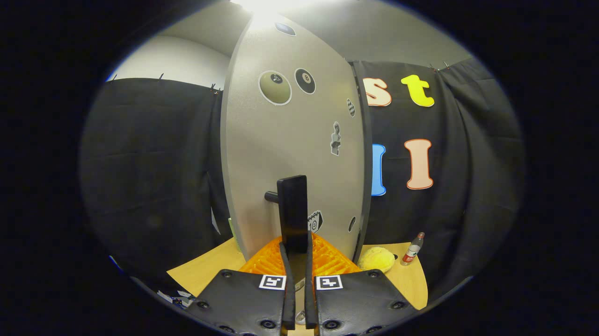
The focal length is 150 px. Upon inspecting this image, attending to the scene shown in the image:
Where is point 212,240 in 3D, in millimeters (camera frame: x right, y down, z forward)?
(-644, 536, 849)

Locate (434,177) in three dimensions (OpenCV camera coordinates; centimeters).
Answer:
(68.5, 1.5, 58.1)

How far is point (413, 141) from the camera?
60.3 centimetres

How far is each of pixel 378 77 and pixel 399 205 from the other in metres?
0.79

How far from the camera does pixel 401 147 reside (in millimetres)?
625

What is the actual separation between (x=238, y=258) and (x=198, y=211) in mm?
442

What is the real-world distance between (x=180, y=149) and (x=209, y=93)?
0.51 meters

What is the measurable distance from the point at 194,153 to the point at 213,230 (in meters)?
0.61

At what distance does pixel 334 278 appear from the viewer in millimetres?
68

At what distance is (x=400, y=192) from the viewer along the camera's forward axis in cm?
65.2

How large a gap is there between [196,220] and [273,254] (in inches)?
38.53

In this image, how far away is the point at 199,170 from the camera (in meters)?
0.82

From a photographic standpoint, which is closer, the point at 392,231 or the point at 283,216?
the point at 283,216

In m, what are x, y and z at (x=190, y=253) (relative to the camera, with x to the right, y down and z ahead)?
(-0.762, 0.606, 0.675)

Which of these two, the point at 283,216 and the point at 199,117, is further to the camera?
the point at 199,117

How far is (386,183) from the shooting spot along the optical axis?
2.190ft

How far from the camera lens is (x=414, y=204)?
2.084ft

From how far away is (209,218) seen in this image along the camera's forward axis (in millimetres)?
852

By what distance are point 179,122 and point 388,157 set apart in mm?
1200

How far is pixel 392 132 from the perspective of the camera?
0.63 meters
